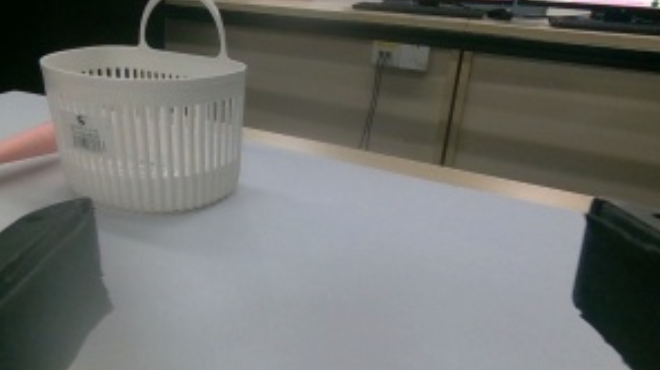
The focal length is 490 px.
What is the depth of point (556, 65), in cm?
131.9
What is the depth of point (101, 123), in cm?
32.5
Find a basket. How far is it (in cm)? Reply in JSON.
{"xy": [146, 103], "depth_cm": 31.4}
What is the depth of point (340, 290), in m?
0.281
